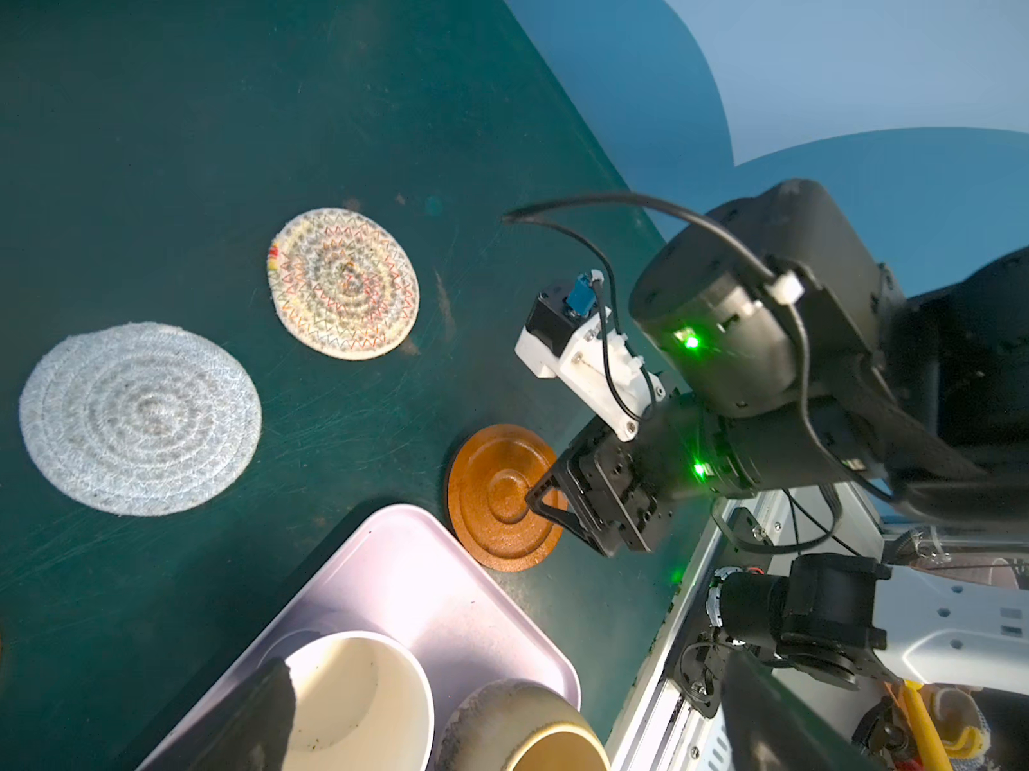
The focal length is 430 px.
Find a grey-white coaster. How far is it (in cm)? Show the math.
Location: (137, 399)
Edge pixels: (121, 326), (161, 514)
Span in the image = sqrt((161 - 121)**2 + (514 - 326)**2) = 192 px
Real span ~ 10.3 cm
Depth = focal length * real span / span in the image = 430 * 10.3 / 192 = 23.1 cm
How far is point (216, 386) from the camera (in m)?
0.26
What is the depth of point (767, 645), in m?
0.38
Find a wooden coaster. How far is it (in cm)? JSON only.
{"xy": [507, 459], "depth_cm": 35.0}
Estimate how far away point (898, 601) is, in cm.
31.3
